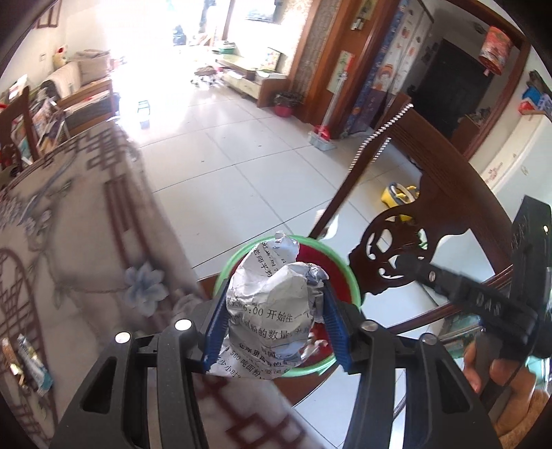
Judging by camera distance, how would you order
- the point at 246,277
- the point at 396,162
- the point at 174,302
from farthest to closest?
the point at 396,162, the point at 174,302, the point at 246,277

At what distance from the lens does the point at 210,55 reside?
2.365m

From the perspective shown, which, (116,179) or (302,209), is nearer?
(116,179)

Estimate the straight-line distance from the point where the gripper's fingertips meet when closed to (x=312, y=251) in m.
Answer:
0.274

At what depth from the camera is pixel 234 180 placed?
1368mm

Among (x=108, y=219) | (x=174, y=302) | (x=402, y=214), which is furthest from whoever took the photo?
(x=402, y=214)

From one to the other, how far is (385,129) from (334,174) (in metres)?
1.398

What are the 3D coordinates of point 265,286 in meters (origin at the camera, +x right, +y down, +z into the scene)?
(-0.005, 0.025, 0.098)

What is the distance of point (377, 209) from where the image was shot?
1.570 m

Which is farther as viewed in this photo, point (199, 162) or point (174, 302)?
point (199, 162)

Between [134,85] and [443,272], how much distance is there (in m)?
3.891

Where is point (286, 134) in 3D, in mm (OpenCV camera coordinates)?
(98, -926, 1861)

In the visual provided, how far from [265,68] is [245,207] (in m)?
2.066

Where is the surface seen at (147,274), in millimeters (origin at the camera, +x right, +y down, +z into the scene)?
(-152, 49, 215)

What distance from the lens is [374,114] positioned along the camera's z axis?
215.1 cm

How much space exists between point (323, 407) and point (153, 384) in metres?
0.938

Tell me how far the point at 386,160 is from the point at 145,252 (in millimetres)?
2520

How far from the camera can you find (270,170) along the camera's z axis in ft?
4.947

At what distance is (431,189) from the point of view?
1.033ft

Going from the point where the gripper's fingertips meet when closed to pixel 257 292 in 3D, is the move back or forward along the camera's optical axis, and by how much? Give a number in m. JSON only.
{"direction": "back", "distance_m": 0.033}

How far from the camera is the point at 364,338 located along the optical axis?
0.070m

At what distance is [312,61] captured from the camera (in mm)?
1623

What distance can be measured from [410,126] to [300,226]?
3.278 feet

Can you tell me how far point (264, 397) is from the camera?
0.573 feet

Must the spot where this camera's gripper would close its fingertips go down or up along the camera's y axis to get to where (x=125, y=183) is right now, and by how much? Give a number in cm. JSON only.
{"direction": "up", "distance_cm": 11.5}

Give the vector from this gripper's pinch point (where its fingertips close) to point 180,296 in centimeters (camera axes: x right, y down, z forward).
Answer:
(-10.7, 3.6, 8.3)

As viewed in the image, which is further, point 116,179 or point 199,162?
point 199,162
